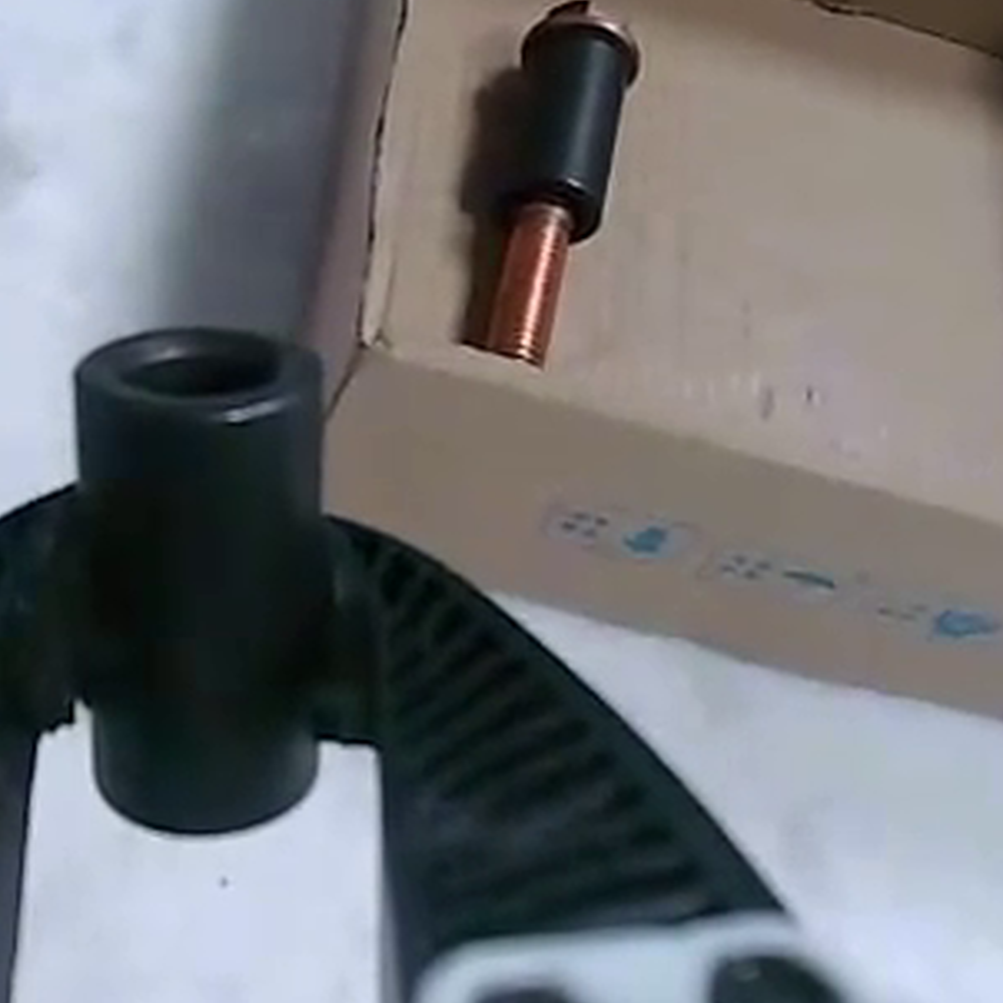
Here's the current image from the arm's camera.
Any idea how wide the upright black sleeve is (centimeters)? Answer: The estimated width of the upright black sleeve is 2.2 centimeters.
Compute the depth of the upright black sleeve in camera coordinates. [centimeters] Answer: The depth of the upright black sleeve is 11.4 centimeters.
Compute the real length of the upright black sleeve. [centimeters] Answer: The longest side of the upright black sleeve is approximately 4.1 centimeters.
